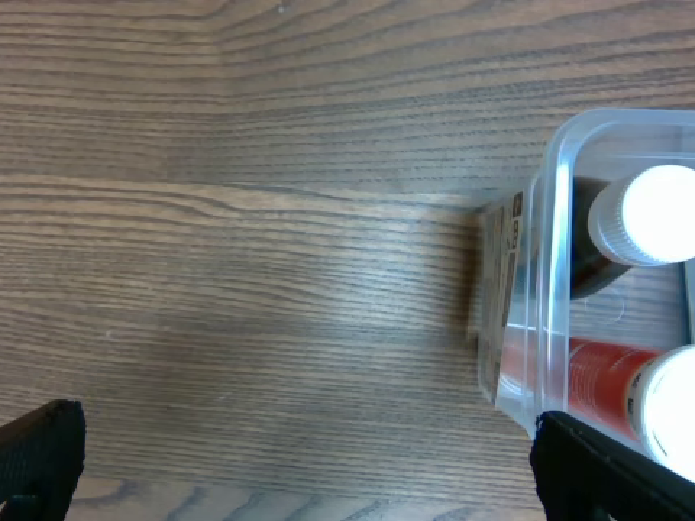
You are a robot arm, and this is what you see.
Query: Quick one: gripper-relative move to the container at (616, 142), all three components?
(A) left by 111 mm, up by 37 mm, forward by 98 mm (B) right by 111 mm, down by 37 mm, forward by 98 mm (C) right by 111 mm, up by 37 mm, forward by 98 mm (D) left by 111 mm, down by 37 mm, forward by 98 mm
Result: C
